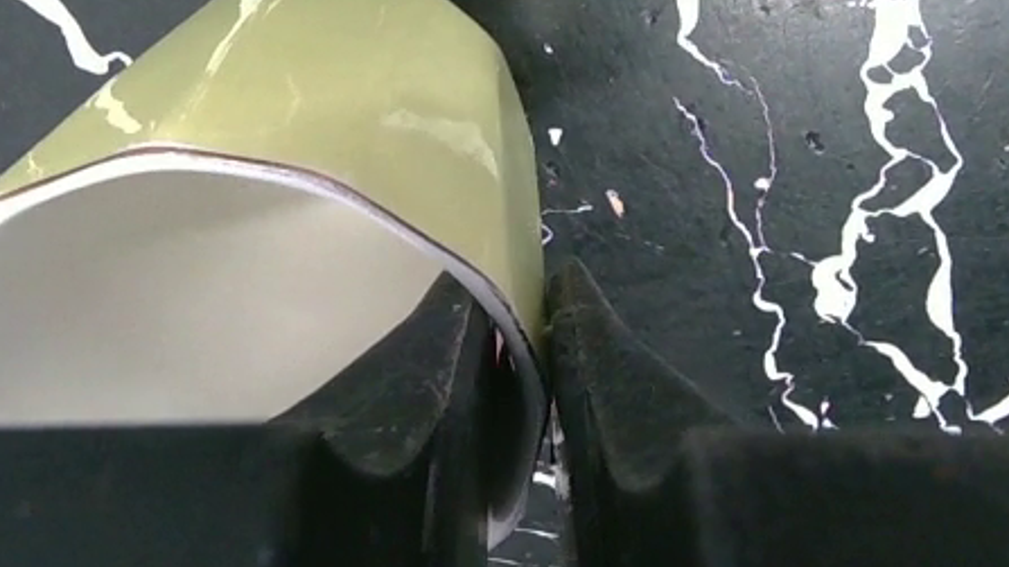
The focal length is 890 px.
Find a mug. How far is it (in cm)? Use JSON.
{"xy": [247, 161], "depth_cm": 10.4}
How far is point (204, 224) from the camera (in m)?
0.160
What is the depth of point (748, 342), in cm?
24.3
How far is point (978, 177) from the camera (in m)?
0.217
